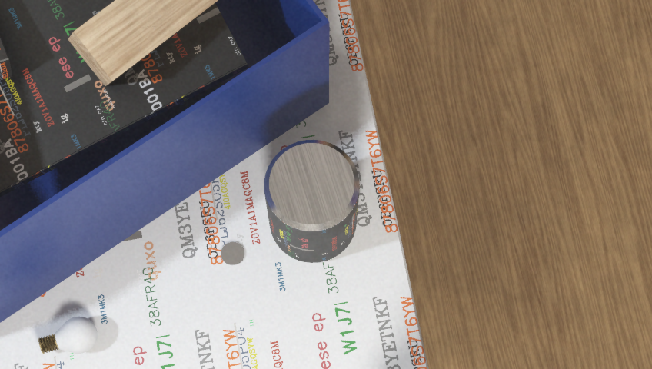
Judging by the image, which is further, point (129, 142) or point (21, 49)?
point (129, 142)

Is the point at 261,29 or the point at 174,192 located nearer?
the point at 174,192

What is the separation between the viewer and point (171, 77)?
39.27 inches

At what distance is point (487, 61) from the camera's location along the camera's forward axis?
1.947 metres

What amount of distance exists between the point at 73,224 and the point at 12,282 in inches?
2.91

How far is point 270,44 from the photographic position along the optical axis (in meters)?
1.124

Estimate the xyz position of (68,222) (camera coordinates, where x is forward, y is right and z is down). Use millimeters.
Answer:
(959, -195, 29)

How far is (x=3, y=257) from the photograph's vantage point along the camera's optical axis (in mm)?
934

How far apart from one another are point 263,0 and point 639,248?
0.968 m

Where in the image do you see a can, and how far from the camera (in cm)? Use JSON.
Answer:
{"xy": [312, 200], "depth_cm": 97.0}

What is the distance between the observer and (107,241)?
104.9 centimetres

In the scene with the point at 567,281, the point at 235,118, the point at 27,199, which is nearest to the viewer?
the point at 235,118

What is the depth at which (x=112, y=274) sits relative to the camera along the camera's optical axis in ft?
3.494

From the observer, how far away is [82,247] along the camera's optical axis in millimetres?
1025

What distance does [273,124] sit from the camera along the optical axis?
1.064m

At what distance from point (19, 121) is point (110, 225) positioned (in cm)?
11.0

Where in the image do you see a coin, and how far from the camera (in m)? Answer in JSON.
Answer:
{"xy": [232, 253], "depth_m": 1.068}

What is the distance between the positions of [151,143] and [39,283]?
184 mm

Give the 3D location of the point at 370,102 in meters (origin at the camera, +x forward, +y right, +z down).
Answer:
(1.111, 0.039, -0.072)
